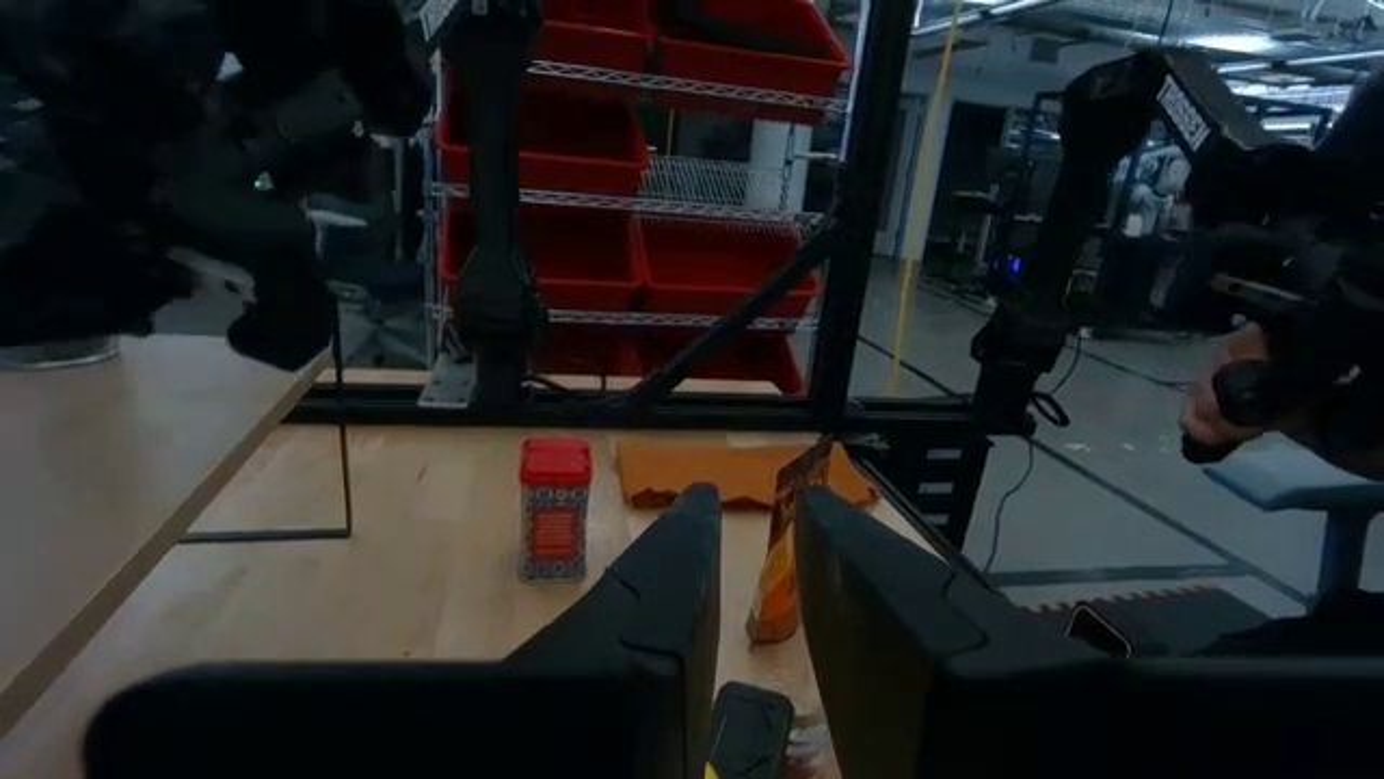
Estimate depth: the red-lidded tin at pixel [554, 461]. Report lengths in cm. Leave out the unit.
46.1
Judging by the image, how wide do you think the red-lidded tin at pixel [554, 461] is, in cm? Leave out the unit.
4.1
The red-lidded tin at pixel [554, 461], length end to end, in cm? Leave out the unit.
9.6
